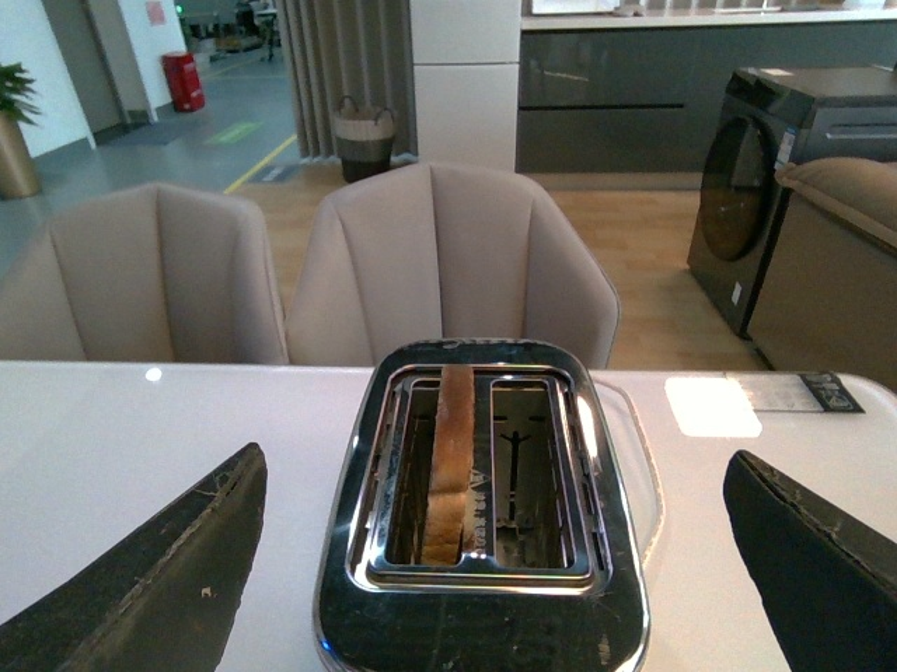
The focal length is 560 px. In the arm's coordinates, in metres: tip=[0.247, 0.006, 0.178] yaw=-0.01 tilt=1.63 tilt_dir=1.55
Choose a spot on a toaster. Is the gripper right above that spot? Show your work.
Toaster: at (484, 490)
Where the gripper would land: below the picture
Offset right in the picture ≈ 0.007 m
Offset up in the picture ≈ 0.154 m
Picture right, in the arm's axes = (cos(yaw), sin(yaw)) = (cos(-0.01), sin(-0.01)) = (1.000, -0.010)
Picture up, in the arm's axes = (-sin(yaw), cos(yaw)) = (0.010, 1.000)
Move = offset right · picture right + offset up · picture up = 0.007 · (1.000, -0.010) + 0.154 · (0.010, 1.000) = (0.009, 0.154) m
New position = tip + move = (0.247, 0.006) + (0.009, 0.154) = (0.256, 0.160) m
Length of the move = √(0.009² + 0.154²) = 0.154 m
Lined up (within 0.02 m)? 0.154 ≥ 0.02, so no
